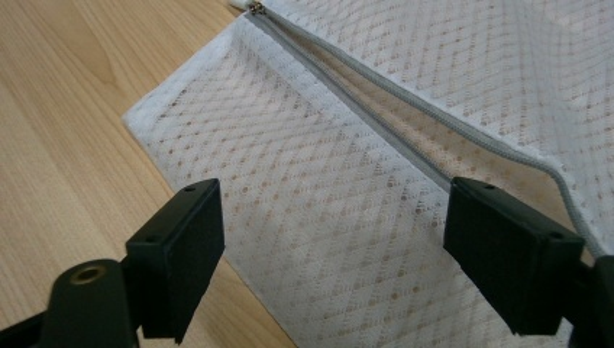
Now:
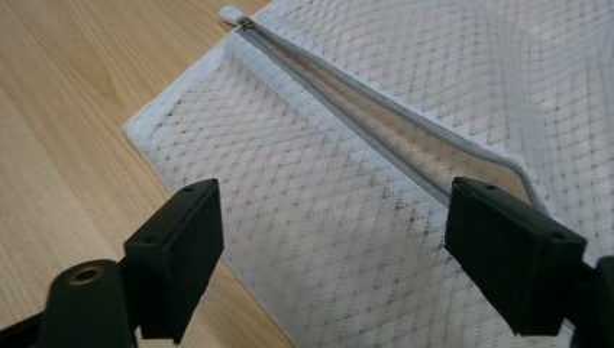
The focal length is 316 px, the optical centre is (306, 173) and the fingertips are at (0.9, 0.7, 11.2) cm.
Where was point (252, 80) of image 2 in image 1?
[262, 69]
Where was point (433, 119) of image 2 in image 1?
[459, 116]
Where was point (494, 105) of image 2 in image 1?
[526, 101]
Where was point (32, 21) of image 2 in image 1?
[27, 1]
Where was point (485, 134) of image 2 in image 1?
[517, 133]
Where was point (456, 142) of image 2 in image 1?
[483, 141]
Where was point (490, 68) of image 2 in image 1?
[520, 62]
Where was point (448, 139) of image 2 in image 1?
[474, 138]
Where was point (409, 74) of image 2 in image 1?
[431, 66]
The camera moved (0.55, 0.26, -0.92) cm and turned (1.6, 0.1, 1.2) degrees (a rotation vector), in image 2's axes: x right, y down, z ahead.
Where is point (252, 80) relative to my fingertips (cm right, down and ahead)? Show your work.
Match in image 1: (262, 69)
Lens distortion: small
With the camera's turn undone = (262, 69) rotated by (-1.6, -0.1, -1.2) degrees = (260, 80)
Parallax in x = 260 - 252 = 8 px, too small to triangulate
Depth ≈ 15.9 cm
Right of the camera = (x - centre x) · depth / focal length = (252 - 306) · 15.9 / 316 = -2.7 cm
Down from the camera = (y - centre y) · depth / focal length = (80 - 173) · 15.9 / 316 = -4.7 cm
From the fingertips = (right, down, depth) - fingertips = (-2.7, -4.7, 15.9) - (0.9, 0.7, 11.2) = (-3.6, -5.4, 4.7) cm
Between the fingers? no
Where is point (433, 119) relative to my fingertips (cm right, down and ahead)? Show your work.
Match in image 1: (459, 116)
Lens distortion: small
With the camera's turn undone = (459, 116) rotated by (-1.6, -0.1, -1.2) degrees = (456, 122)
Parallax in x = 456 - 433 = 23 px
Pixels from centre = 456 - 306 = 150 px
Depth = (focal length · move right - pixels from centre · move ahead) / parallax = (316 · 0.55 - 150 · (-0.92)) / 23 = (173.8 - (-138)) / 23 = 311.8 / 23 = 13.6 cm
Right of the camera = (x - centre x) · depth / focal length = (433 - 306) · 13.6 / 316 = 5.5 cm
Down from the camera = (y - centre y) · depth / focal length = (119 - 173) · 13.6 / 316 = -2.3 cm
From the fingertips = (right, down, depth) - fingertips = (5.5, -2.3, 13.6) - (0.9, 0.7, 11.2) = (4.6, -3.0, 2.4) cm
Between the fingers? no
